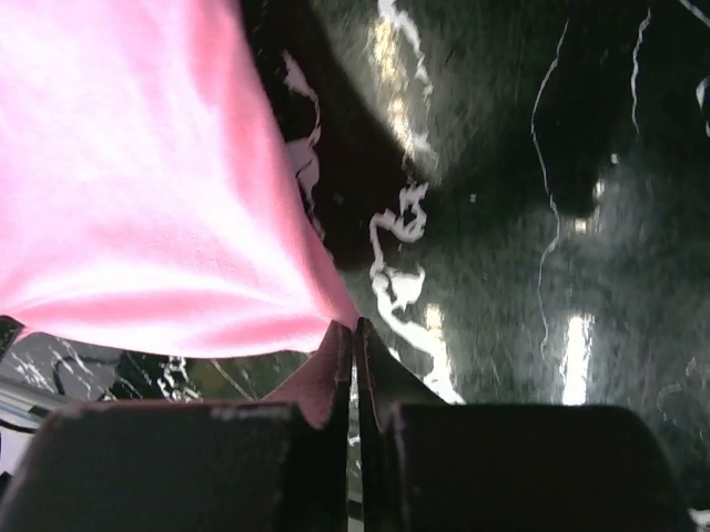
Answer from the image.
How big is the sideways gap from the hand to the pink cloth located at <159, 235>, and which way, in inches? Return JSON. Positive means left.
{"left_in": 3.2}
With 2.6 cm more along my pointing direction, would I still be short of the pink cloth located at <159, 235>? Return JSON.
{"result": true}
